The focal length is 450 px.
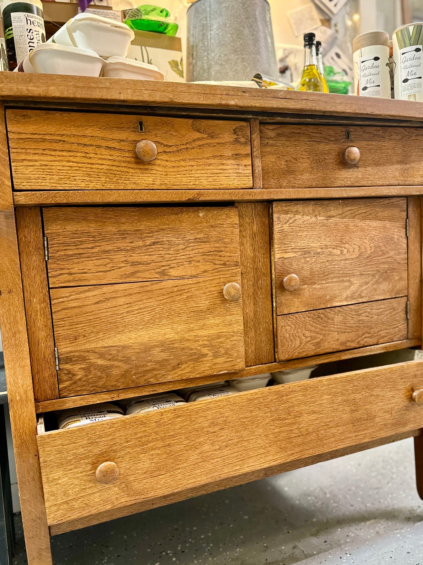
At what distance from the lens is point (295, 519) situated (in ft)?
3.64

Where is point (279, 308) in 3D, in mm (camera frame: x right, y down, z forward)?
(136, 52, 897)

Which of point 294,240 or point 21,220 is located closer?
point 21,220

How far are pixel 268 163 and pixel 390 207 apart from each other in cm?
33

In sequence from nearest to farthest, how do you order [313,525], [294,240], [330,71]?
[294,240]
[313,525]
[330,71]

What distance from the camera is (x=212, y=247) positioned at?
0.84m

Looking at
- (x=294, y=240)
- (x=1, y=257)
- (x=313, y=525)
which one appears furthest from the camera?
(x=313, y=525)

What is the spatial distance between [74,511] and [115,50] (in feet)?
2.56

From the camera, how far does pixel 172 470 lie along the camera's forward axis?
30.2 inches

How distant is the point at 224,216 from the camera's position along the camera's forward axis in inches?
33.3

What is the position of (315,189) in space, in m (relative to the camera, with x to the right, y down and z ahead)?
(0.21, -0.18, 0.91)

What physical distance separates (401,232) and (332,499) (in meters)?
0.72

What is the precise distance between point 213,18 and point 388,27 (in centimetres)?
174

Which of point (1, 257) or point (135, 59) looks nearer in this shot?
point (1, 257)

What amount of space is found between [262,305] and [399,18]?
2312 millimetres

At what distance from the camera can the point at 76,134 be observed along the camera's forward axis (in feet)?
2.43

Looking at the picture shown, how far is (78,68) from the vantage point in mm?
765

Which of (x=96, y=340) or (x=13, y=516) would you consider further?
(x=13, y=516)

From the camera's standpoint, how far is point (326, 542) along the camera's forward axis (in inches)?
39.9

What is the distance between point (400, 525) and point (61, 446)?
85cm

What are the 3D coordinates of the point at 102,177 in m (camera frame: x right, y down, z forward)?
(-0.18, -0.17, 0.76)

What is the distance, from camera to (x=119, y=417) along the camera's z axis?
74 centimetres

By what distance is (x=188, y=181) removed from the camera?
81cm
